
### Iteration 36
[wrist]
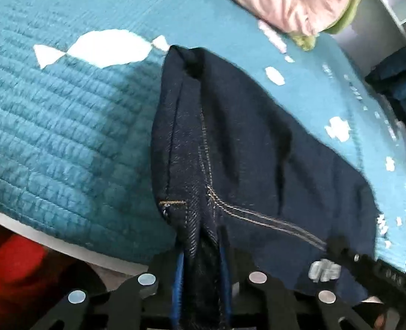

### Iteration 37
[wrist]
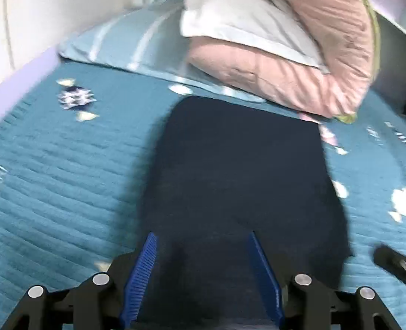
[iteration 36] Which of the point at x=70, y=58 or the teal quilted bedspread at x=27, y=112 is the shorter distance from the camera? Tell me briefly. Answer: the teal quilted bedspread at x=27, y=112
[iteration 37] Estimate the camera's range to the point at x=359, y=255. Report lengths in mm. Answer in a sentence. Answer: The camera is 264 mm from the point at x=359, y=255.
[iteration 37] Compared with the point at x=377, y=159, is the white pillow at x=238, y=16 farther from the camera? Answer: No.
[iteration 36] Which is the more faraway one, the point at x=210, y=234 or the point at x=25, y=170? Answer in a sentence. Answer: The more distant is the point at x=25, y=170.
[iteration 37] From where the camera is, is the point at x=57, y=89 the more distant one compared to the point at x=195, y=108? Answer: Yes.
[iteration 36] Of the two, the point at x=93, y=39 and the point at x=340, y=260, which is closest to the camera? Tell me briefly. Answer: the point at x=93, y=39
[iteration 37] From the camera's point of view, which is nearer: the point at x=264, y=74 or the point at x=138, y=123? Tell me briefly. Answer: The point at x=138, y=123.
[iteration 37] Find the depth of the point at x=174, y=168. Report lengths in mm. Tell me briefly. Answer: Roughly 234 mm from the viewpoint.
